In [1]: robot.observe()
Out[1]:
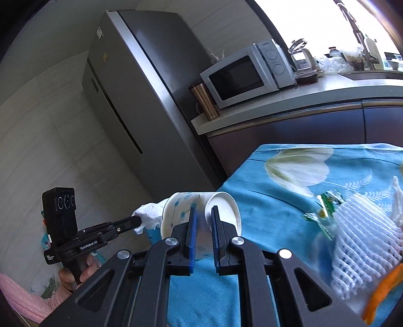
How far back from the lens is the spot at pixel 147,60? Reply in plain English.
I'd say 58.5 centimeters.

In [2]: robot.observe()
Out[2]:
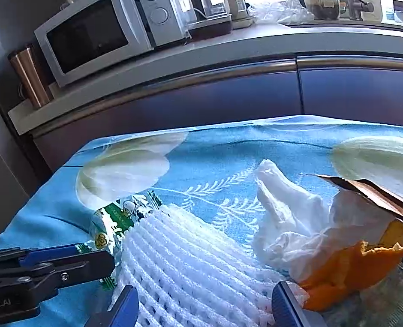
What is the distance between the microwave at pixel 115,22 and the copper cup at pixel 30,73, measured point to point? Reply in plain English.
Close to 27.9 centimeters.

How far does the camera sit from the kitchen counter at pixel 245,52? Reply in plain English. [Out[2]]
Close to 49.0 centimeters.

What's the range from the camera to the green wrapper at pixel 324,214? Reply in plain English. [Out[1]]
It's 15.1 centimeters away.

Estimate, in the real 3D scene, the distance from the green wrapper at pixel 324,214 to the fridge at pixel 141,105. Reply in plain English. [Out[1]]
Estimated: 87.9 centimeters.

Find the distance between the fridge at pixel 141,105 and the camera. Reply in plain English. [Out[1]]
It's 74.1 centimeters away.

